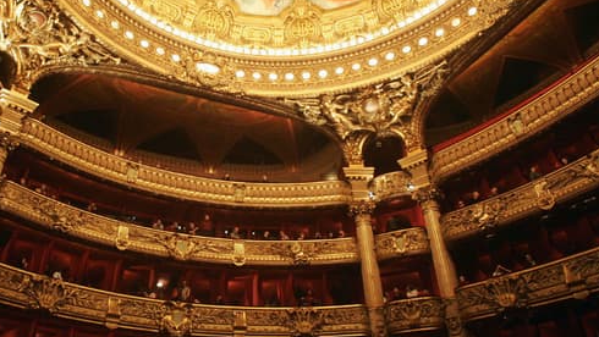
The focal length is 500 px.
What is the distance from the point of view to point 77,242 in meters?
16.1

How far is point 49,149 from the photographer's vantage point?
52.0 ft

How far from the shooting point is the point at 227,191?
2018cm

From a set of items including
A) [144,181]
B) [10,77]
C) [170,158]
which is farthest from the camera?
[170,158]

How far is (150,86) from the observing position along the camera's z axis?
1904cm

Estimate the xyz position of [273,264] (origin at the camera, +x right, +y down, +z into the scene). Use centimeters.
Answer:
(-104, 355, 1913)

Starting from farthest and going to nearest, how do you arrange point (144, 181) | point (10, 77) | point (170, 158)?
1. point (170, 158)
2. point (144, 181)
3. point (10, 77)

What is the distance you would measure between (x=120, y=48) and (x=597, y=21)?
1646 centimetres

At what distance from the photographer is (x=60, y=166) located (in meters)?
16.5

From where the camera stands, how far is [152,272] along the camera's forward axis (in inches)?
707

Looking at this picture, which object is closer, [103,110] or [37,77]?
[37,77]

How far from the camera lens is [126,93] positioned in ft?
65.8

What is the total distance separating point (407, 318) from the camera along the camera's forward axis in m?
16.7

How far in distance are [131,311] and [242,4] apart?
12.8 m

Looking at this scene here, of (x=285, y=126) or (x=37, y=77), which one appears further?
(x=285, y=126)

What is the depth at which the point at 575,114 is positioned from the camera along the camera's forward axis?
16.1m

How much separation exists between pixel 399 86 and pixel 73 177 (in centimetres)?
1272

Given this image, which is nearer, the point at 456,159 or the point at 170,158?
the point at 456,159

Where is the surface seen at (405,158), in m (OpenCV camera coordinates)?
(3.82, -0.42, 19.30)

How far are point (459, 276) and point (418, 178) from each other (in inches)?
139

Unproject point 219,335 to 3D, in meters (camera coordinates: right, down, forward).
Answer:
(-2.72, 5.53, 16.99)

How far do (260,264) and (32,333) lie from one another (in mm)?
8068

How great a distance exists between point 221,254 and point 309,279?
144 inches
